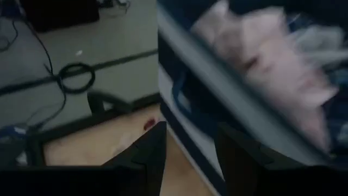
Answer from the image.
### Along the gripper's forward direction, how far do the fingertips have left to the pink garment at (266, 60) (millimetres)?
approximately 98 millimetres

